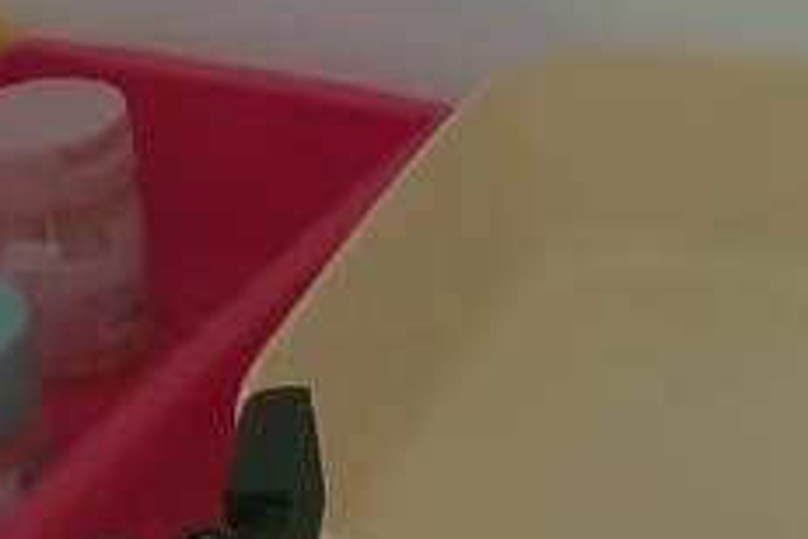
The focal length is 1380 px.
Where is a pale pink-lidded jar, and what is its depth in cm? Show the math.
Location: (43, 145)
Endpoints: (30, 81), (89, 373)
Apparent span = sqrt((89 - 30)**2 + (373 - 81)**2) = 298 px
Real span ~ 8.8 cm
Distance from the camera = focal length * real span / apparent span = 1380 * 8.8 / 298 = 40.8 cm
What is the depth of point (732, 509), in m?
0.37
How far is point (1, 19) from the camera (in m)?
0.53
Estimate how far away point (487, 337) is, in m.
0.42
